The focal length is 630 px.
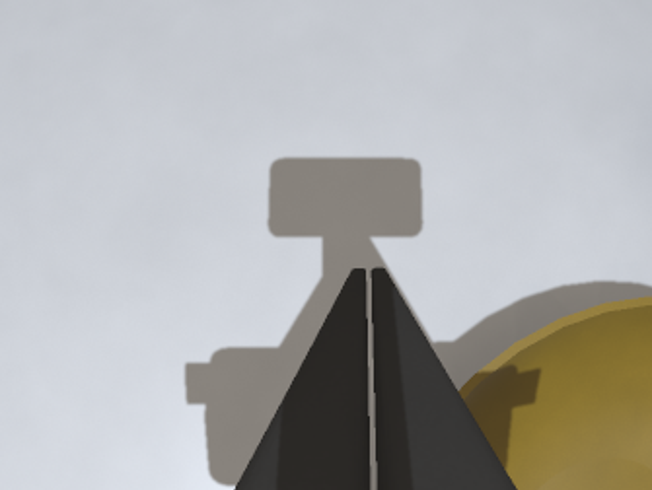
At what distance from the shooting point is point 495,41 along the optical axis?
0.272 meters

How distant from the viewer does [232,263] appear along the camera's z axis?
0.246 metres

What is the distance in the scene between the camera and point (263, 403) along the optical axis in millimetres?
233

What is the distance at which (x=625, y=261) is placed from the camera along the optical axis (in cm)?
24.7

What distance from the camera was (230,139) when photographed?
0.259 metres

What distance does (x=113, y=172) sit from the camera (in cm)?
25.5

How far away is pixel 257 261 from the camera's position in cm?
24.7
